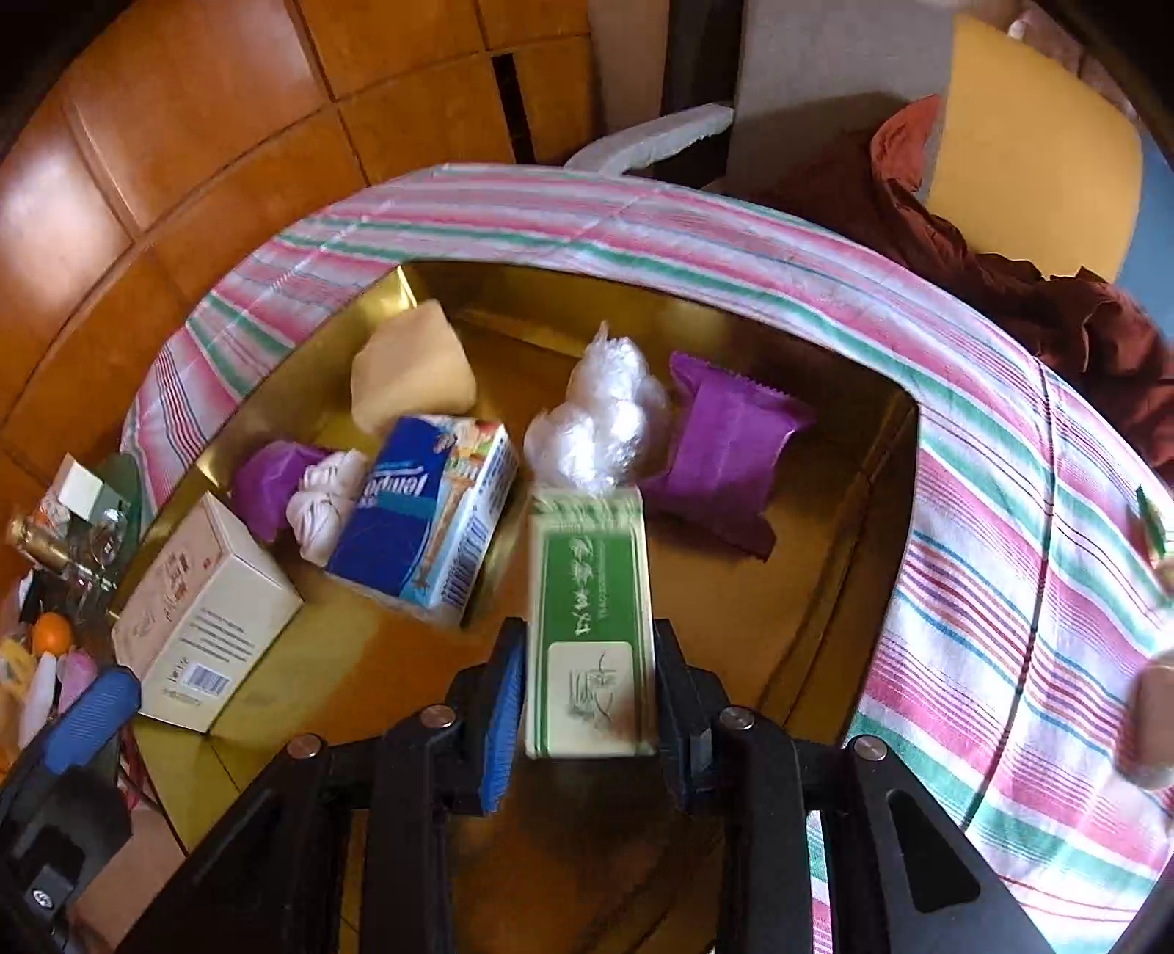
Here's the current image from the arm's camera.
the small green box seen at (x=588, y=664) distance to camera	10.5 cm.
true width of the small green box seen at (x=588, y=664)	3.1 cm.
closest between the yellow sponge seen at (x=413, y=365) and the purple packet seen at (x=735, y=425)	The purple packet.
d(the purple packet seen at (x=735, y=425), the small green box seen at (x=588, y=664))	8.7 cm.
